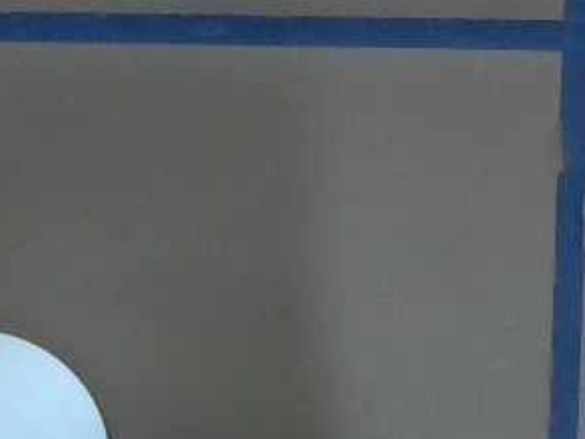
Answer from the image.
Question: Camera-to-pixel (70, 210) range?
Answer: Approximately 12.8 in

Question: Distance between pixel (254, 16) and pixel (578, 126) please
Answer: Approximately 4.5 in

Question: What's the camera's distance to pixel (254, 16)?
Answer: Approximately 12.0 in

